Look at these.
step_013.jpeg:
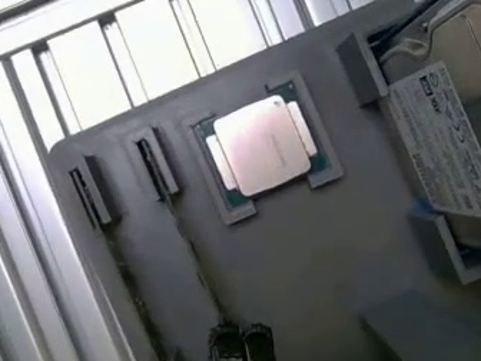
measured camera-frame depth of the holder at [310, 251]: 29.3 centimeters.
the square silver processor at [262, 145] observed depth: 27.8 centimeters.
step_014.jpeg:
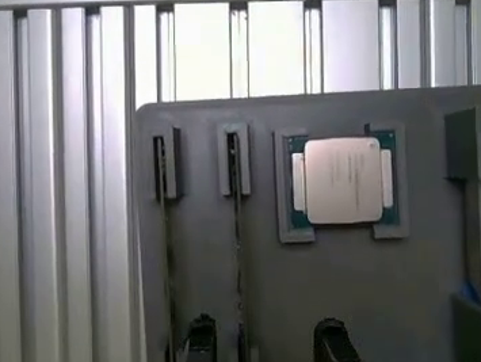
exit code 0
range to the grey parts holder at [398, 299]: 27.7 centimeters.
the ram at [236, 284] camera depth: 27.6 centimeters.
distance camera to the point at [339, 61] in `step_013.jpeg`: 29.4 centimeters.
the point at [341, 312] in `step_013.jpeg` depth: 29.4 centimeters.
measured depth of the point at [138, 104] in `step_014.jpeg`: 28.8 centimeters.
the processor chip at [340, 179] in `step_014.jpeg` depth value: 26.2 centimeters.
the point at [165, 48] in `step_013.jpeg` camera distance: 30.0 centimeters.
